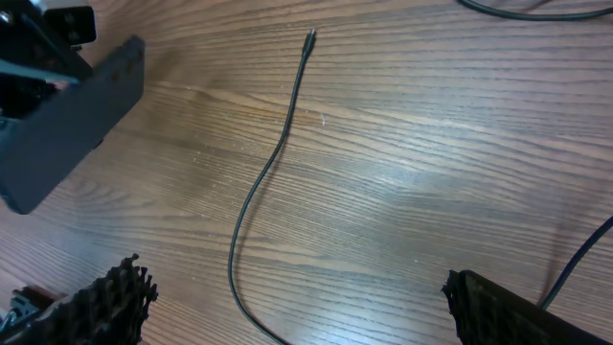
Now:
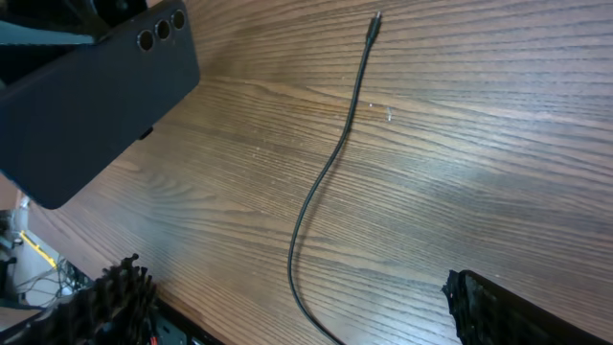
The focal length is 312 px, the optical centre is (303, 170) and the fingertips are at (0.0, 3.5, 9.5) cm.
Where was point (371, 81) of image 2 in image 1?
[306, 90]
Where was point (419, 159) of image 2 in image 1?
[349, 160]
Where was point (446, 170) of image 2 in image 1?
[373, 169]
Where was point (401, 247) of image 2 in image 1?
[335, 241]
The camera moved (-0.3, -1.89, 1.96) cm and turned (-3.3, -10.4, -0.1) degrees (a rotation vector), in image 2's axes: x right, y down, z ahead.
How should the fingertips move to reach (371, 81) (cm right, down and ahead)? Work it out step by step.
Match in image 1: (306, 90)
Lens distortion: small
Corrected for the turn = (306, 90) rotated by (3.3, 10.4, 0.1) degrees = (364, 69)
Disparity in y = 69 − 81 = -12 px
Pixels from centre = 69 − 170 = -101 px
Depth = (focal length × move down − pixels from centre × move ahead) / disparity = (312 × (-1.89) − (-101) × 1.96) / (-12) = (-589.68 − (-197.96)) / (-12) = -391.72 / (-12) = 32.6 cm
Right of the camera = (x − centre x) × depth / focal length = (371 − 303) × 32.6 / 312 = 7.1 cm
Down from the camera = (y − centre y) × depth / focal length = (81 − 170) × 32.6 / 312 = -9.3 cm
From the fingertips = (right, down, depth) − fingertips = (7.1, -9.3, 32.6) − (0.0, 3.5, 9.5) = (7.1, -12.8, 23.1) cm
Between the fingers? no
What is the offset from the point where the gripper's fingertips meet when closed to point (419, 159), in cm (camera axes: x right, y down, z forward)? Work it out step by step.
Match in image 1: (349, 160)
Lens distortion: small
Corrected for the turn = (349, 160) rotated by (3.3, 10.4, 0.1) degrees = (409, 141)
Disparity in y = 141 − 159 = -18 px
Pixels from centre = 141 − 170 = -29 px
Depth = (focal length × move down − pixels from centre × move ahead) / disparity = (312 × (-1.89) − (-29) × 1.96) / (-18) = (-589.68 − (-56.84)) / (-18) = -532.84 / (-18) = 29.6 cm
Right of the camera = (x − centre x) × depth / focal length = (419 − 303) × 29.6 / 312 = 11.0 cm
Down from the camera = (y − centre y) × depth / focal length = (159 − 170) × 29.6 / 312 = -1.0 cm
From the fingertips = (right, down, depth) − fingertips = (11.0, -1.0, 29.6) − (0.0, 3.5, 9.5) = (11.0, -4.5, 20.1) cm
Between the fingers? no
